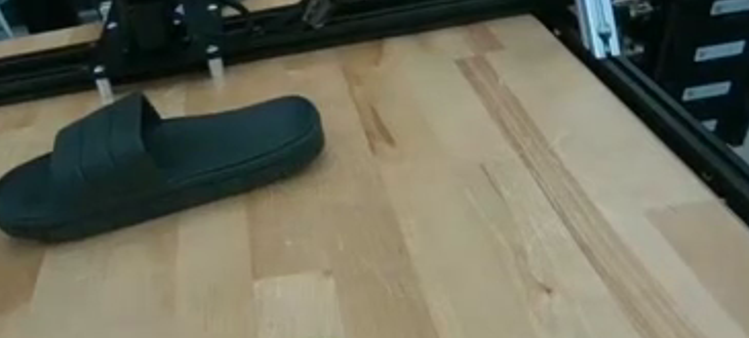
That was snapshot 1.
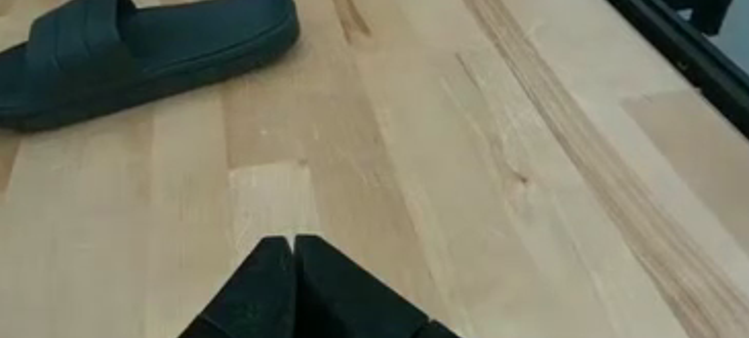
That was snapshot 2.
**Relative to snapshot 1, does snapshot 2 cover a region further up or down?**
down

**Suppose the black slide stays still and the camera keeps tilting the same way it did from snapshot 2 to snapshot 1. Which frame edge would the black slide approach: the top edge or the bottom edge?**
the bottom edge

